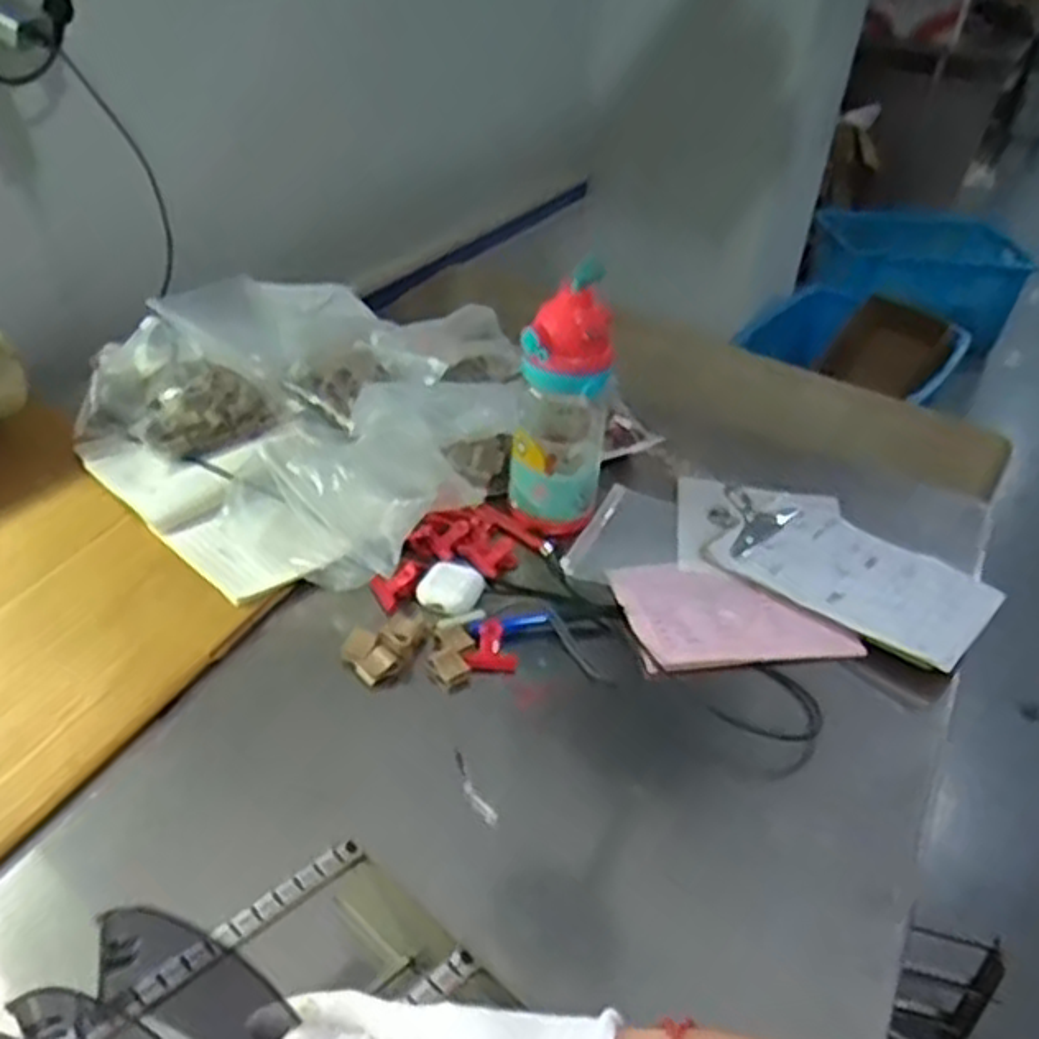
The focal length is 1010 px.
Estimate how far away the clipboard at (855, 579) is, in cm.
84.0
